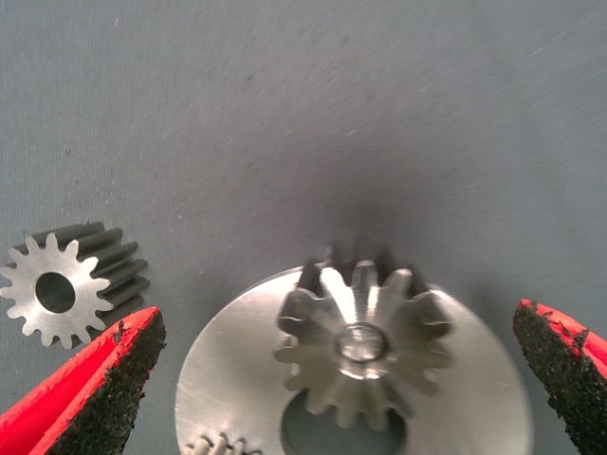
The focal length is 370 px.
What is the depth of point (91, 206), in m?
0.141
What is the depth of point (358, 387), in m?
0.100
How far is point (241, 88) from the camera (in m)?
0.128
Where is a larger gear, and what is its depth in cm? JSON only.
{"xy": [365, 350], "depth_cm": 10.0}
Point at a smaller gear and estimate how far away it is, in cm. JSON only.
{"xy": [72, 274], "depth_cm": 11.9}
